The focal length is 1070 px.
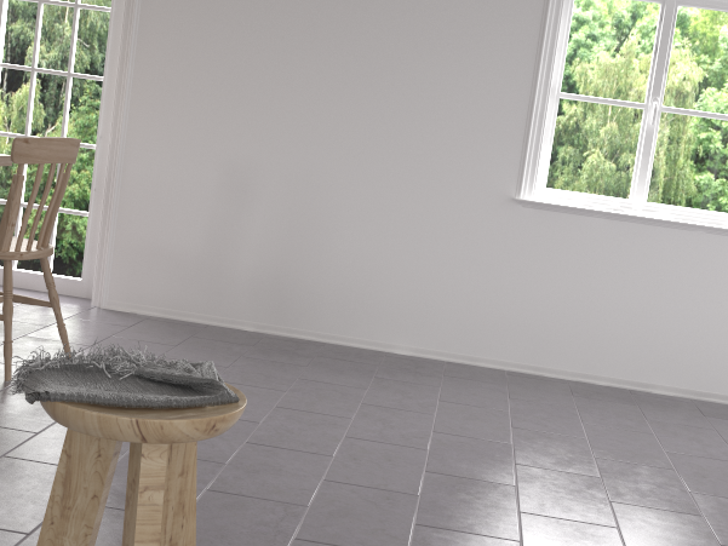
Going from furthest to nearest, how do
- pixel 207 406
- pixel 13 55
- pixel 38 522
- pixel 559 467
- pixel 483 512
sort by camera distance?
pixel 13 55
pixel 559 467
pixel 483 512
pixel 38 522
pixel 207 406

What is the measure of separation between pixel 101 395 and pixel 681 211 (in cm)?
389

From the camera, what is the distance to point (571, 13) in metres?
5.32

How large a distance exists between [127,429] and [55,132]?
3.97 meters

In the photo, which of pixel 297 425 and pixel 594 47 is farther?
pixel 594 47

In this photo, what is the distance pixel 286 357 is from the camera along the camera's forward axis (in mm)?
4984

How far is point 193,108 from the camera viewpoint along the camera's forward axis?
17.7ft

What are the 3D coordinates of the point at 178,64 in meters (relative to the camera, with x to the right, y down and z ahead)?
(-0.93, -1.04, 5.38)

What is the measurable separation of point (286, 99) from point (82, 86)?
1.15 m

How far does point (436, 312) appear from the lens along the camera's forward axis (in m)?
5.38

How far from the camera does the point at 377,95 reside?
5.29 m

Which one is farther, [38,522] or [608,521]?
[608,521]

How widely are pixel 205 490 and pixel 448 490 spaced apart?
77 centimetres

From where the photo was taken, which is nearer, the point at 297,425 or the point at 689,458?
the point at 297,425

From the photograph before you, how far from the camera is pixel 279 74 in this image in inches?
210

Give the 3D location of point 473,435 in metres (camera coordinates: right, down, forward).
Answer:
(0.41, 0.61, 4.08)

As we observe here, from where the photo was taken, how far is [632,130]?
5.37 m

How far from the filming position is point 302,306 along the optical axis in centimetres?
545

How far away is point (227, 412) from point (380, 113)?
3300 mm

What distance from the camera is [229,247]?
546 centimetres

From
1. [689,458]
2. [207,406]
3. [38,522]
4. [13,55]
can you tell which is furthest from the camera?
[13,55]

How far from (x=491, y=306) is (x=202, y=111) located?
1.74m

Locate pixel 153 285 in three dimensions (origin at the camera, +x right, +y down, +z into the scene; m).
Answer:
(-1.08, 0.06, 5.53)
